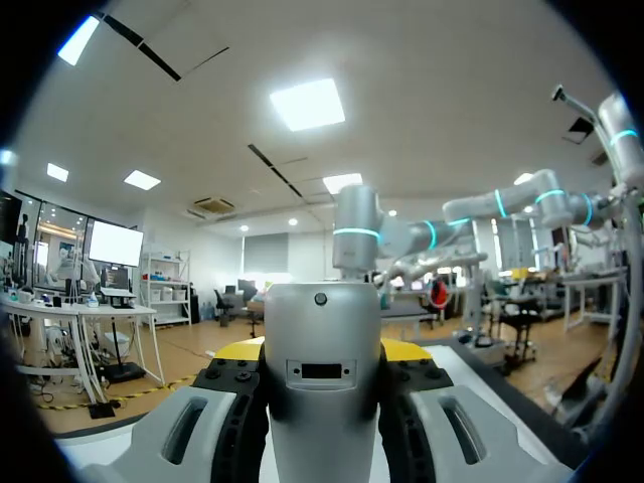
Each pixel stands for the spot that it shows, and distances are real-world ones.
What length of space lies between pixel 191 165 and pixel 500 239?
21.005 feet

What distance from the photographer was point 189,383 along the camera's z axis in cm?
144.3

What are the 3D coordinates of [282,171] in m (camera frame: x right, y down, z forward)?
(-0.669, -1.158, 3.003)

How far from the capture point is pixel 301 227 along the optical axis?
5.45 meters

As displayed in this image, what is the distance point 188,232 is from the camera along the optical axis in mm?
4504

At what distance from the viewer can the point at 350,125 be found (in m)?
2.07

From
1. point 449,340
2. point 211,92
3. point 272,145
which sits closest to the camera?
point 449,340

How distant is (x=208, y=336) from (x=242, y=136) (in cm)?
336.1

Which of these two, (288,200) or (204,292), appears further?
(204,292)

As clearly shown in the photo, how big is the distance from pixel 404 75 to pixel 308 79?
0.85 metres

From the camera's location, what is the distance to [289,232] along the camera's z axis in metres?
5.56

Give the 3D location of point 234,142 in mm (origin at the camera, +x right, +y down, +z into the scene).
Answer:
(-1115, -1292, 2184)

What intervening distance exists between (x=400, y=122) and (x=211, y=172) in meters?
2.69

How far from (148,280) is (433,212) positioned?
640.6 cm

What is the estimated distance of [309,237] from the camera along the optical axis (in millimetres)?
5466

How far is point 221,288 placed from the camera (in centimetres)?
529.3

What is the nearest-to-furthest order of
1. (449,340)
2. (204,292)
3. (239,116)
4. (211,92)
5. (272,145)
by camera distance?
(449,340) < (211,92) < (239,116) < (272,145) < (204,292)

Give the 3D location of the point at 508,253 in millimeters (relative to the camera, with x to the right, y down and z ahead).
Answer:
(4227, 97, 3631)

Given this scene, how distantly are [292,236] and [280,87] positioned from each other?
4226mm

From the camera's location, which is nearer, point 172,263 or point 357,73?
point 357,73

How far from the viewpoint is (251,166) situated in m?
2.76

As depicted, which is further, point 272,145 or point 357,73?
point 272,145

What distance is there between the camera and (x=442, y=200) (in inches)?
156.54
